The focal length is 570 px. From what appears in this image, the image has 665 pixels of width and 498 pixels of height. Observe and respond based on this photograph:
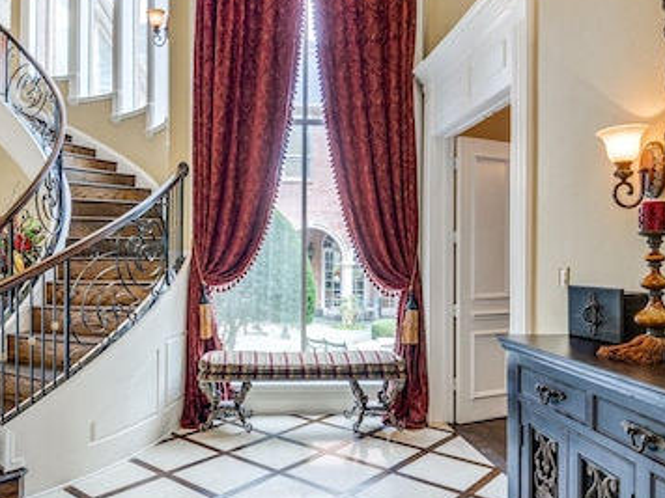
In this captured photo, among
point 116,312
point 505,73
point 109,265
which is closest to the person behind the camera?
point 505,73

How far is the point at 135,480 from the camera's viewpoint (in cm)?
330

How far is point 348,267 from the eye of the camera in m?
4.88

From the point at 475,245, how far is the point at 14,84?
532 cm

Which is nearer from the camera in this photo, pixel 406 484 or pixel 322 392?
pixel 406 484

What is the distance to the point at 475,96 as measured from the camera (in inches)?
147

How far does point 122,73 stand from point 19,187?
185 centimetres

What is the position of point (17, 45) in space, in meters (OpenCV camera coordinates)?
(-3.26, -2.10, 5.56)

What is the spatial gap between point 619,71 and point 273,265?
10.1 feet

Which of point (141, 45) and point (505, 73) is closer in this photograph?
point (505, 73)

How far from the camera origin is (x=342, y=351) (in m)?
4.42

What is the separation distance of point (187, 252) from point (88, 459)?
68.5 inches

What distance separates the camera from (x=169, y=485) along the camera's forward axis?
3.25 metres

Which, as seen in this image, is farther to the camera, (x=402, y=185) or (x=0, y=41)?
(x=0, y=41)

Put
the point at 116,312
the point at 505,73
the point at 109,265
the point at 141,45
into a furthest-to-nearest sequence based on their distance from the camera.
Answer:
1. the point at 141,45
2. the point at 109,265
3. the point at 116,312
4. the point at 505,73

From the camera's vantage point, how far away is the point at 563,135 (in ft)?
9.19

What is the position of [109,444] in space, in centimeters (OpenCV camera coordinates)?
(-142, 124, 346)

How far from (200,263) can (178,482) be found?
167cm

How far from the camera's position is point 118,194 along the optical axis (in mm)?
5519

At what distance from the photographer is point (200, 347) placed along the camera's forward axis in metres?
4.34

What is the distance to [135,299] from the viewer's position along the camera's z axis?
4.31 metres

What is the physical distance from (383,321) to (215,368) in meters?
1.58

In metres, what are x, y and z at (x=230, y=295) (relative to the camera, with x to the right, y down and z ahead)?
(-0.90, 0.41, 4.83)
